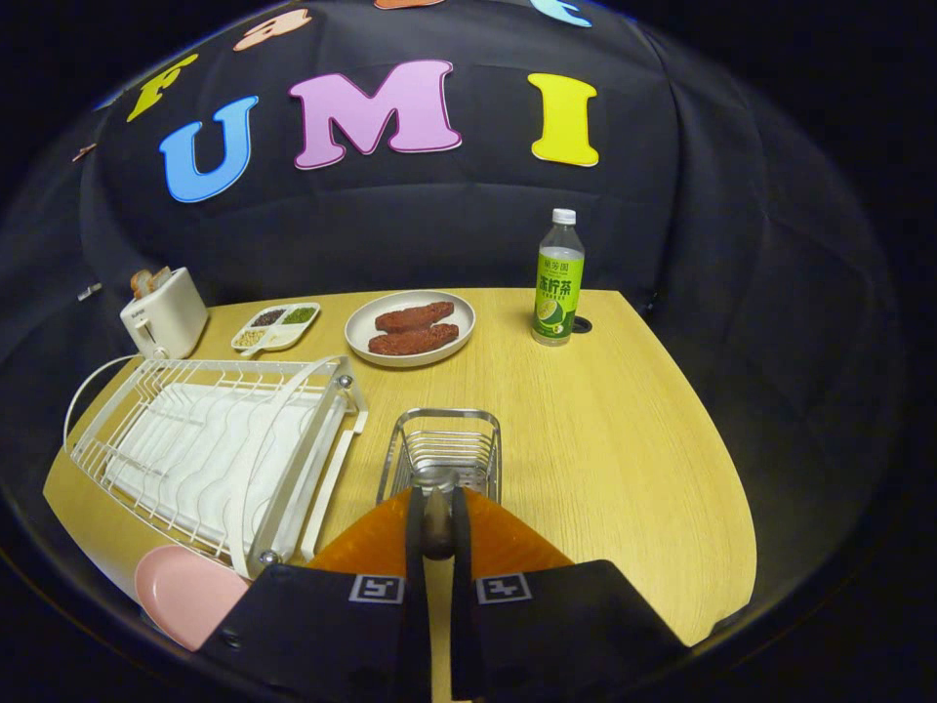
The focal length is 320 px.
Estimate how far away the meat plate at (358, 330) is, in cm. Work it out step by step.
True size ≈ 20.1 cm
Edge pixels: (345, 328), (472, 328)
Size in the image = 472 − 345 = 127 px
Depth = focal length × true size ÷ size in the image = 320 × 20.1 ÷ 127 = 50.6 cm
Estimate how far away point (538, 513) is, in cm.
24.3
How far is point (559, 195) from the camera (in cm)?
58.5
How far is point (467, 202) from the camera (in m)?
0.600
